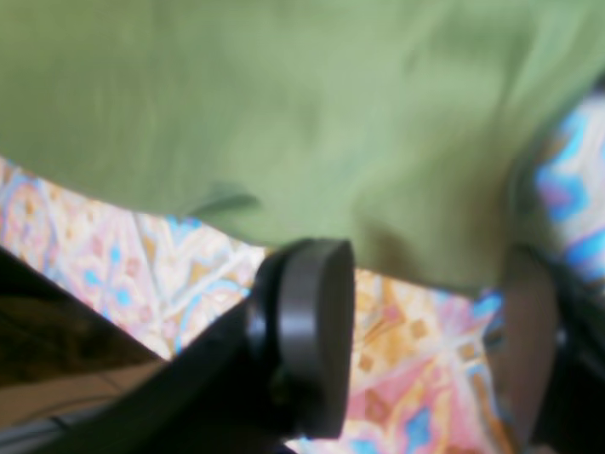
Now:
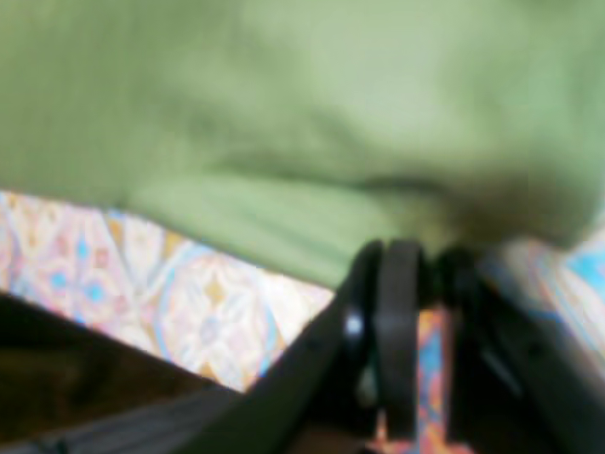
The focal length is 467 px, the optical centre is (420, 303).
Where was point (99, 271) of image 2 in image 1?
[129, 278]
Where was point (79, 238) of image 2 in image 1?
[114, 243]
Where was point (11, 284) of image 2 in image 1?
[45, 268]
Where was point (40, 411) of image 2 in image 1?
[48, 359]
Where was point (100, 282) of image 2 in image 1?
[129, 288]
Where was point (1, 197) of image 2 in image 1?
[42, 185]
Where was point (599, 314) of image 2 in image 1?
hidden
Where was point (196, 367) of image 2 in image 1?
hidden
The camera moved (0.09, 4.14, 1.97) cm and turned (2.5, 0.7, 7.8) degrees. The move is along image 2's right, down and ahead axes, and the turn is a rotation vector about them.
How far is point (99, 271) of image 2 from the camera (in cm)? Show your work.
In image 1: (129, 278)
Lens distortion: small
With the camera's turn undone = (129, 278) rotated by (-2.5, -0.7, -7.8) degrees = (122, 339)
Disparity in y = 339 - 271 = 68 px
Pixels from centre = 339 - 303 = 36 px
Depth = (focal length * move down - pixels from centre * move ahead) / disparity = (467 * 4.14 - 36 * 1.97) / 68 = (1933.38 - 70.92) / 68 = 1862.46 / 68 = 27.4 cm
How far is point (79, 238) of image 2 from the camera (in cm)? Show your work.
In image 1: (114, 243)
Lens distortion: small
With the camera's turn undone = (114, 243) rotated by (-2.5, -0.7, -7.8) degrees = (103, 306)
Disparity in y = 306 - 238 = 68 px
Pixels from centre = 306 - 303 = 3 px
Depth = (focal length * move down - pixels from centre * move ahead) / disparity = (467 * 4.14 - 3 * 1.97) / 68 = (1933.38 - 5.91) / 68 = 1927.47 / 68 = 28.3 cm
